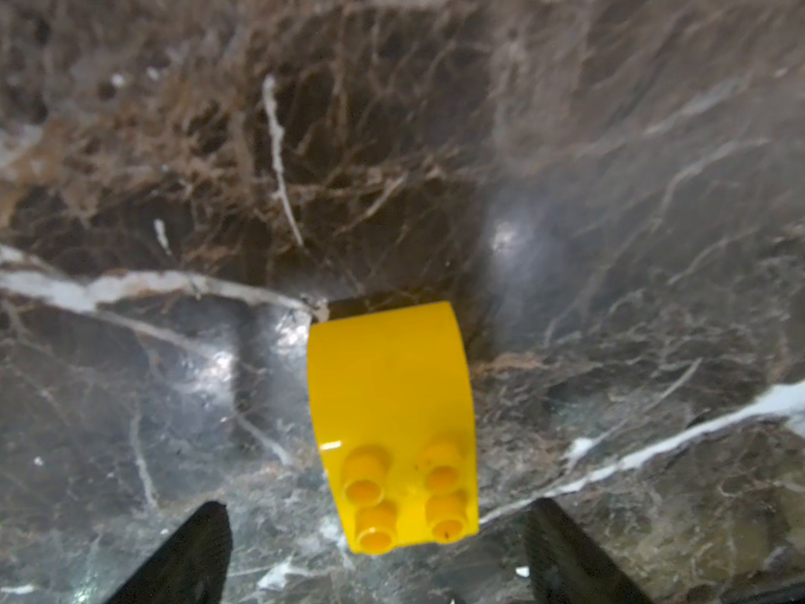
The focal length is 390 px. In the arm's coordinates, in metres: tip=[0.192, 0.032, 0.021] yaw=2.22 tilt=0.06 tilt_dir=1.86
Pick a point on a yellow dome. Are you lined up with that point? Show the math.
Yellow dome: at (389, 410)
Where the gripper would land: (381, 521)
Offset right in the image: about 0.001 m
Offset up in the image: about 0.034 m
Image right, in the arm's axes = (cos(yaw), sin(yaw)) = (cos(2.22), sin(2.22)) = (-0.605, 0.797)
Image up, in the arm's axes = (-sin(yaw), cos(yaw)) = (-0.797, -0.605)
Move = offset right * image right + offset up * image up = 0.001 * (-0.605, 0.797) + 0.034 * (-0.797, -0.605) = (-0.028, -0.020) m
New position = tip + move = (0.192, 0.032) + (-0.028, -0.020) = (0.164, 0.012) m
Distance to move = sqrt((-0.028)^2 + (-0.020)^2) = 0.034 m
Lined up (within 0.02 m)? 0.034 >= 0.02, so no
